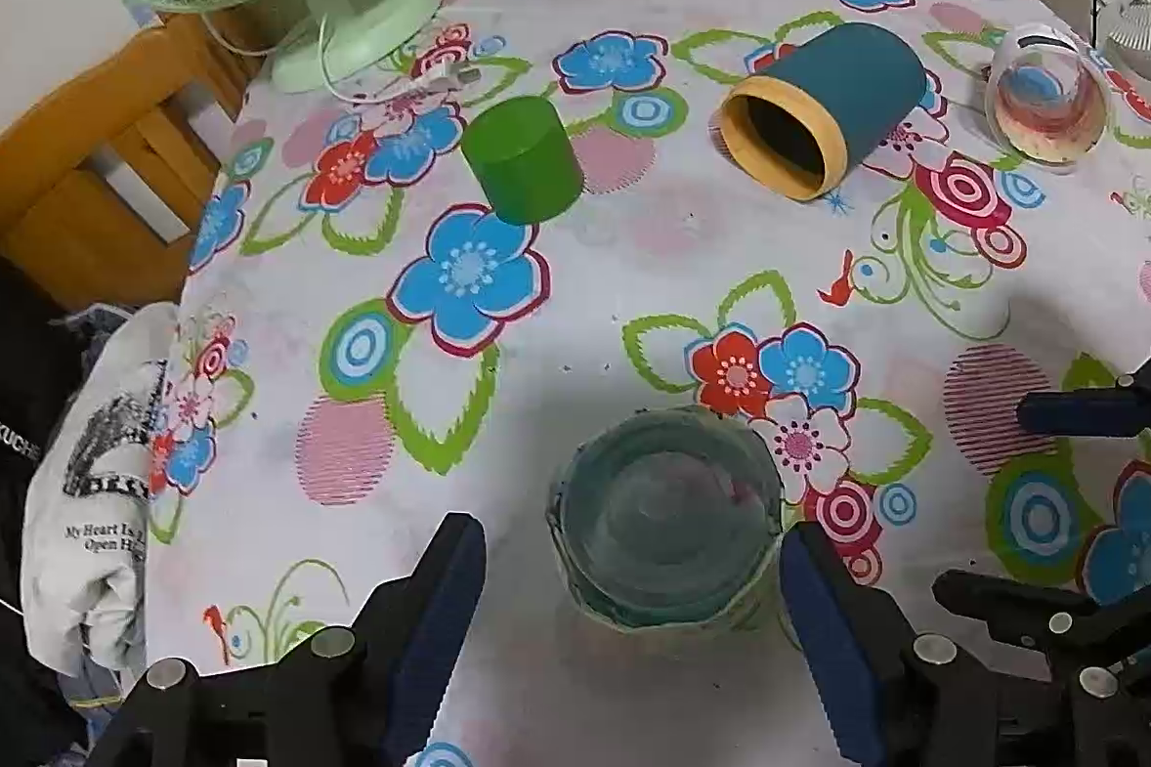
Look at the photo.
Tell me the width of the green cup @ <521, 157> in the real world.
My estimate is 4.8 centimeters.
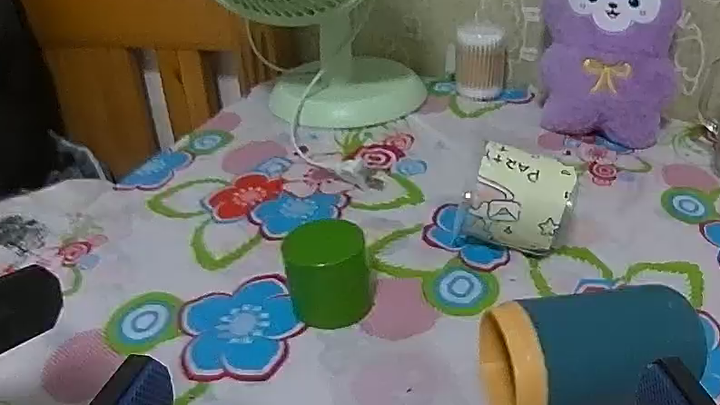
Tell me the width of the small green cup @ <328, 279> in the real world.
My estimate is 4.7 centimeters.
